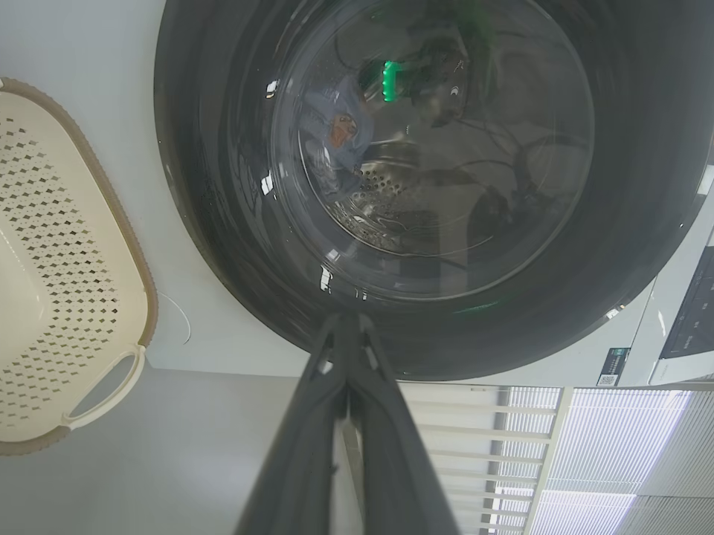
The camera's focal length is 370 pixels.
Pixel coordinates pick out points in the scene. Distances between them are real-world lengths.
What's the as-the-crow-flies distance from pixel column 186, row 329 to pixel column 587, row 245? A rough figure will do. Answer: 49 centimeters.
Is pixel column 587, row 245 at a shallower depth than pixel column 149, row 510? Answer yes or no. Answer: Yes.
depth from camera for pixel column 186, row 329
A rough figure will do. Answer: 51 centimeters.
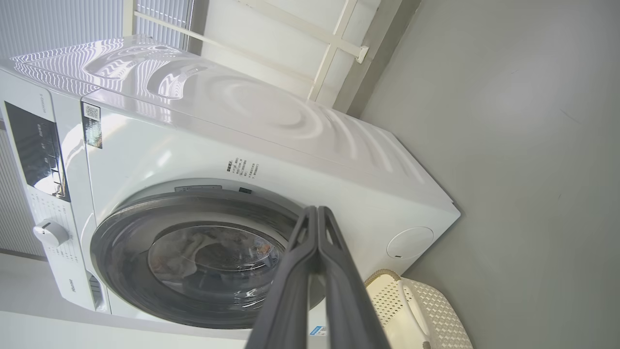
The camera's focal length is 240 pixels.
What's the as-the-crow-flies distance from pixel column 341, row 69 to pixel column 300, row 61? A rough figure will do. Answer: 21 centimeters.
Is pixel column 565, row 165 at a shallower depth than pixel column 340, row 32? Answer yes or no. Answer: Yes.
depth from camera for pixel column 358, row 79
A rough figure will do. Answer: 104 centimeters.
